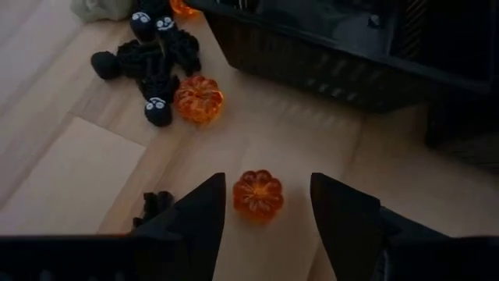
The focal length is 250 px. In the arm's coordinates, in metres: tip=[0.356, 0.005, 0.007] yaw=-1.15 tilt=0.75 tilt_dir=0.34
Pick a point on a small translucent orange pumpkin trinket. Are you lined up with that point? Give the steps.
Small translucent orange pumpkin trinket: pixel (257, 190)
Spot straight below the gripper: (273, 188)
Error right in the image ≈ -0.007 m
Error up in the image ≈ 0.000 m
Image right, in the arm's axes = (cos(yaw), sin(yaw)) = (cos(-1.15), sin(-1.15)) = (0.408, -0.913)
Image up, in the arm's axes = (-sin(yaw), cos(yaw)) = (0.913, 0.408)
Move = error right × image right + error up × image up = -0.007 × (0.408, -0.913) + 0.000 × (0.913, 0.408) = (-0.003, 0.006) m
Target = tip + move = (0.356, 0.005) + (-0.003, 0.006) = (0.353, 0.011) m
Length of the move = √((-0.003)² + 0.006²) = 0.007 m
Lined up (within 0.02 m)? 0.007 < 0.02, so yes
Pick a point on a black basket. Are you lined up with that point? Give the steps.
Black basket: pixel (373, 53)
Spot straight below the gripper: (273, 188)
Error right in the image ≈ 0.029 m
Error up in the image ≈ 0.035 m
Image right, in the arm's axes = (cos(yaw), sin(yaw)) = (cos(-1.15), sin(-1.15)) = (0.408, -0.913)
Image up, in the arm's axes = (-sin(yaw), cos(yaw)) = (0.913, 0.408)
Move = error right × image right + error up × image up = 0.029 × (0.408, -0.913) + 0.035 × (0.913, 0.408) = (0.044, -0.012) m
Target = tip + move = (0.356, 0.005) + (0.044, -0.012) = (0.400, -0.007) m
Length of the move = √(0.044² + (-0.012)²) = 0.046 m
Lined up (within 0.02 m)? 0.046 ≥ 0.02, so no
